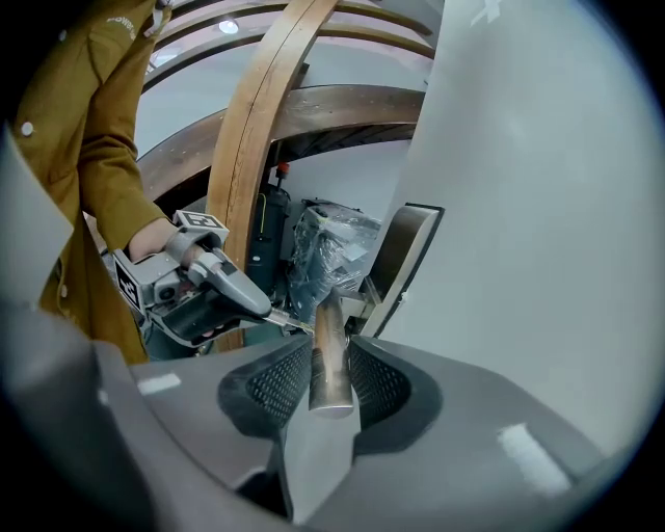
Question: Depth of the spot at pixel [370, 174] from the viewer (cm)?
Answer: 178.4

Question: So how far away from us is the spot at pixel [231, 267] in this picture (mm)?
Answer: 169

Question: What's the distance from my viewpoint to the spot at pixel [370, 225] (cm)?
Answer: 82.5

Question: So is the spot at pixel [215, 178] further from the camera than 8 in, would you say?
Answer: Yes.

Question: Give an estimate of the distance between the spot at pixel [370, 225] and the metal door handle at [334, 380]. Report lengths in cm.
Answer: 80.9

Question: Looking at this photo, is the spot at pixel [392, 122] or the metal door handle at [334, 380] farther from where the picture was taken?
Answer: spot at pixel [392, 122]

